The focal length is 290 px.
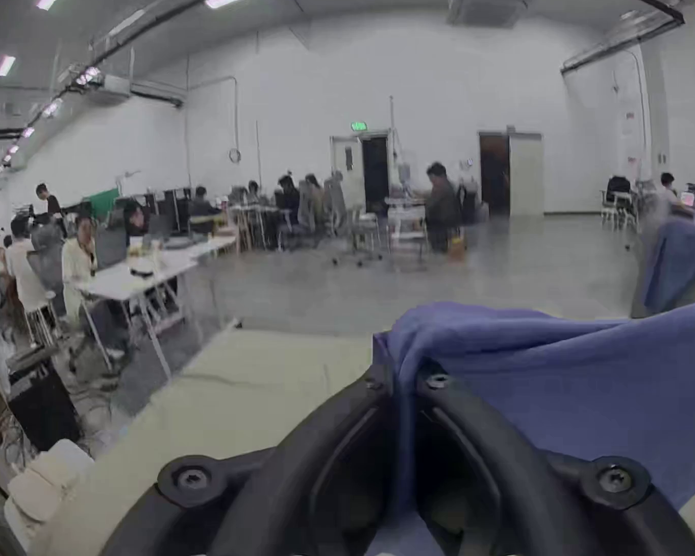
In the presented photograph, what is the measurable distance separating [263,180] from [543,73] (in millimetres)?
7623

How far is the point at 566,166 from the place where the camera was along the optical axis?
5.32 meters

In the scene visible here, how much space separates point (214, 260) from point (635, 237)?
7.66 m

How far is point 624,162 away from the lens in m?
4.55

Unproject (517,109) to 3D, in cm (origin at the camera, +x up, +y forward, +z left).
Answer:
(389.2, 516.2, -387.7)

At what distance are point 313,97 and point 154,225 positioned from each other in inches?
218.93

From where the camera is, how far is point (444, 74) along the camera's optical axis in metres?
5.27

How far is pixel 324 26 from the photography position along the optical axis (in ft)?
17.51

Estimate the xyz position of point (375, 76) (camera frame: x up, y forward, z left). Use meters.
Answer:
(4.628, 5.625, -0.488)

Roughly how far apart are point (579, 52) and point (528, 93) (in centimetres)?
186.0

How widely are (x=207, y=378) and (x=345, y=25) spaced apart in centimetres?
766.1

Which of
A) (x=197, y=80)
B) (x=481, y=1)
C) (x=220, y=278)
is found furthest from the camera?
(x=197, y=80)

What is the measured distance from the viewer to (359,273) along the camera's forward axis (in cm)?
362.9

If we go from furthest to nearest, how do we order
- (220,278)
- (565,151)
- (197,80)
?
(197,80) > (565,151) > (220,278)

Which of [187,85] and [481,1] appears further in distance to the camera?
[187,85]

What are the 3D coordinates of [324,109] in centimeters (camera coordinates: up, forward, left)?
(396.6, 614.8, 68.4)

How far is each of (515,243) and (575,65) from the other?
190.21 inches

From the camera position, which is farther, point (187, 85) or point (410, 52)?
point (187, 85)

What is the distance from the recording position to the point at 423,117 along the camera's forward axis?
5.76 meters

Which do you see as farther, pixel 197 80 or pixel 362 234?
pixel 197 80

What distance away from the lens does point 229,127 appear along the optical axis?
6.75m

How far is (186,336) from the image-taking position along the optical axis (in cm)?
244.5

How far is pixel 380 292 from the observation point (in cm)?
303.9
